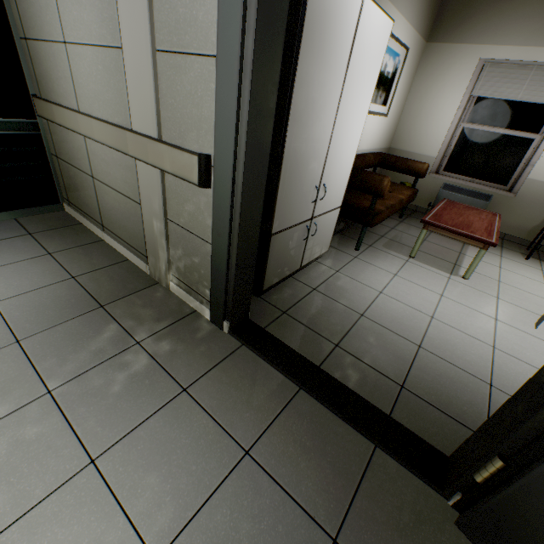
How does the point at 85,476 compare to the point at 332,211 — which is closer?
the point at 85,476

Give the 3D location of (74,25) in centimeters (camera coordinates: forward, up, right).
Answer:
(186, 168, -135)

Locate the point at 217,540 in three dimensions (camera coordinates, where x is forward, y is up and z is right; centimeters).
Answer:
(109, -107, -22)

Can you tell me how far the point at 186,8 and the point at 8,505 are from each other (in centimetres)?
226

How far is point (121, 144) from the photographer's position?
193cm

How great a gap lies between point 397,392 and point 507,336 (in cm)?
149

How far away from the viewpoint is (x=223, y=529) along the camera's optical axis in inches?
44.1

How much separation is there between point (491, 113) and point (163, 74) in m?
5.33

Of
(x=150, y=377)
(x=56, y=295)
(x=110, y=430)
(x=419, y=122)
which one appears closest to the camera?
(x=110, y=430)

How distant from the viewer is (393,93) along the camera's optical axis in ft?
14.1

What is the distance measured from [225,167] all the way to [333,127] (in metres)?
1.11

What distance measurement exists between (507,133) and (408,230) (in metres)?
2.20

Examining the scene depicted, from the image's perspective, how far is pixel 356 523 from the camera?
3.92ft

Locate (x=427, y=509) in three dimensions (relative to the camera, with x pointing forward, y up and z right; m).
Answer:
(1.28, -1.11, 0.73)

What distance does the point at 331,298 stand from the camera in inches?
101

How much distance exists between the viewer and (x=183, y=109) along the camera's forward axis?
4.95 ft

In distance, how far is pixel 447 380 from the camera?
6.37ft

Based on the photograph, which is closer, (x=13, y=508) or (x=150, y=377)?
(x=13, y=508)

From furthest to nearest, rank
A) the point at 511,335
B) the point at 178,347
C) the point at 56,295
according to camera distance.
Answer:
the point at 511,335, the point at 56,295, the point at 178,347

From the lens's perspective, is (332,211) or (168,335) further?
(332,211)

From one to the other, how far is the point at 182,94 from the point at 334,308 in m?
1.93

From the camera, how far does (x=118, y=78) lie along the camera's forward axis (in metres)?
1.76

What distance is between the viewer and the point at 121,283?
2318 mm
